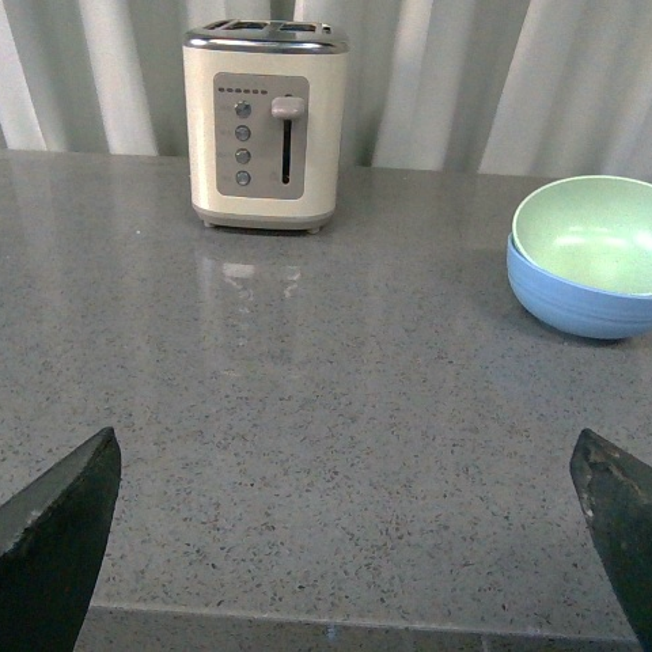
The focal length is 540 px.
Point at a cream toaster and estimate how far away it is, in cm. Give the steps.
Location: (265, 80)
Endpoints: (188, 121), (340, 128)
Size in pixels = sqrt((340 - 188)**2 + (128 - 121)**2) = 152 px
Physical size ~ 14.0 cm
Depth = focal length * physical size / size in pixels = 540 * 14.0 / 152 = 49.7 cm
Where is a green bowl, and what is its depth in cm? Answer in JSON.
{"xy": [614, 234], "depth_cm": 43.8}
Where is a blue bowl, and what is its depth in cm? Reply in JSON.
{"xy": [576, 309], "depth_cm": 37.6}
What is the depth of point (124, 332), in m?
0.398
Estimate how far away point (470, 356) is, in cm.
38.6
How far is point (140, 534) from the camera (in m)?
0.254
